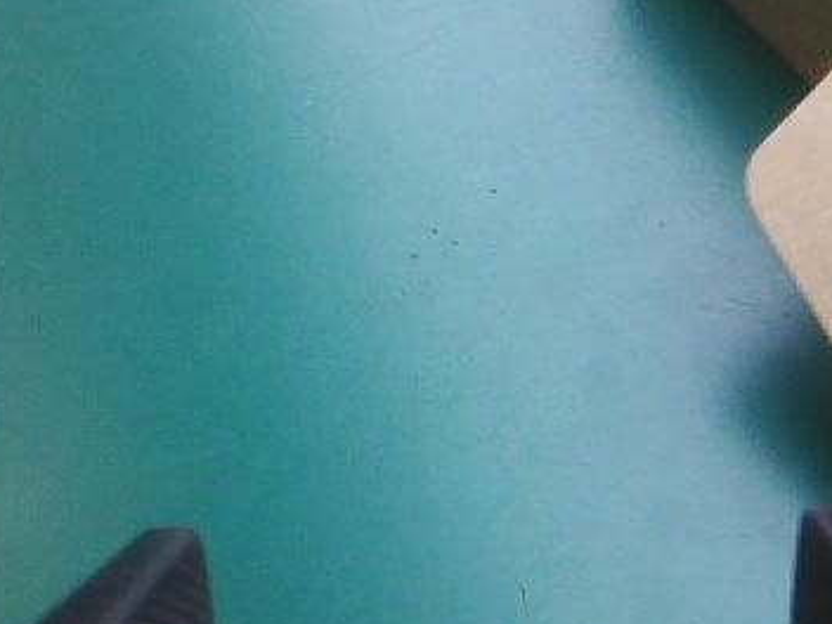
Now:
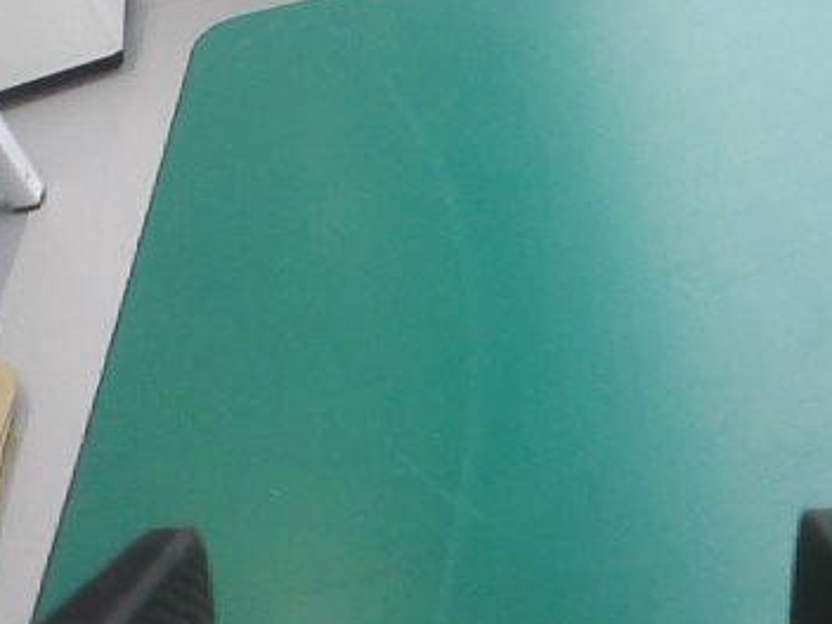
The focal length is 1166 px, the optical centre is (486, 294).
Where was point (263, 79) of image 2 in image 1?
out of view
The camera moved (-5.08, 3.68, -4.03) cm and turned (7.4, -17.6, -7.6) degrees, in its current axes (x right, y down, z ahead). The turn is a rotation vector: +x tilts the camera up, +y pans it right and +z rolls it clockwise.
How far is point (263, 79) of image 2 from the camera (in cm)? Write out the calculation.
Same point in image 1: out of view, so can't triangulate
Estimated depth ≈ 76.4 cm
